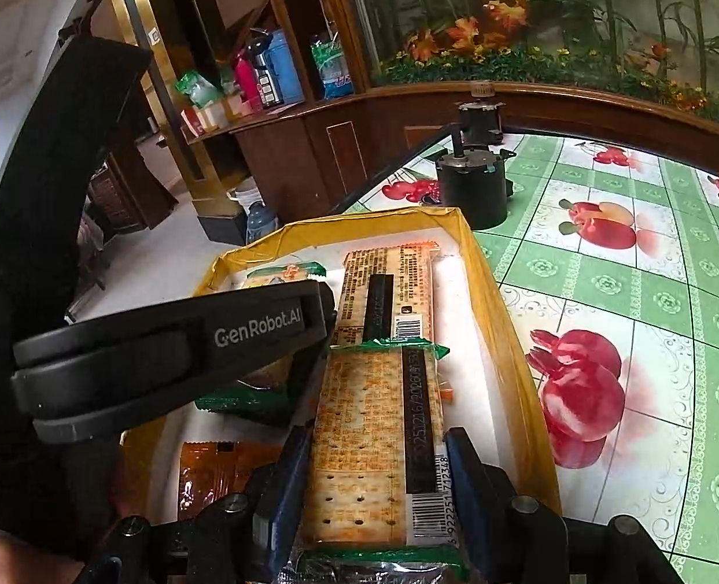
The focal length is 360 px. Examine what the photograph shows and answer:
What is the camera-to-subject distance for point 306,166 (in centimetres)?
138.7

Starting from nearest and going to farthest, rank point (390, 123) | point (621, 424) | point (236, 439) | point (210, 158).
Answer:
point (621, 424), point (236, 439), point (390, 123), point (210, 158)

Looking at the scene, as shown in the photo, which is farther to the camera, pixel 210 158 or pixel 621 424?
pixel 210 158

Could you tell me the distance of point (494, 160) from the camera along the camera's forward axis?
25.5 cm

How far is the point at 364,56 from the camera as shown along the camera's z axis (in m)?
1.13

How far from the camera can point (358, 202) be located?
1.115 ft

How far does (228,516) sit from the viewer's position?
0.06 meters

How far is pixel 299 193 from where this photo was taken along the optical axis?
1.52 m

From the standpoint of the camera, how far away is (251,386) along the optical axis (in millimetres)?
171

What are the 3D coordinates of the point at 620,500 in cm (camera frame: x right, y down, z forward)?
(11.7, 8.8, 10.5)

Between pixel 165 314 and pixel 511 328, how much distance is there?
134 millimetres

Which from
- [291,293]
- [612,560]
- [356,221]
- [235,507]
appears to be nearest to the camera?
[612,560]

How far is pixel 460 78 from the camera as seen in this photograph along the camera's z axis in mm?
1014

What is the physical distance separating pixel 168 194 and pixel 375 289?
386.8 cm

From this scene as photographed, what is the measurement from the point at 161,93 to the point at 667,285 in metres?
2.28

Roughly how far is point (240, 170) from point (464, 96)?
137.9 cm

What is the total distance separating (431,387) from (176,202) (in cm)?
398.9

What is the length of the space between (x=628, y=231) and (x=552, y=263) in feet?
0.32

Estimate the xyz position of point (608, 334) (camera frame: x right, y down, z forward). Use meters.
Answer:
(0.149, 0.020, 0.174)

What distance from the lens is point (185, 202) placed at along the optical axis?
3367 mm

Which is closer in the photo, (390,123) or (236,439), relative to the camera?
(236,439)

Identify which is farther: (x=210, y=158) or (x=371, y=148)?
(x=210, y=158)

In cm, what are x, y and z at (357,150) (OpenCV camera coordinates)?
(-1.1, -57.1, 135.0)
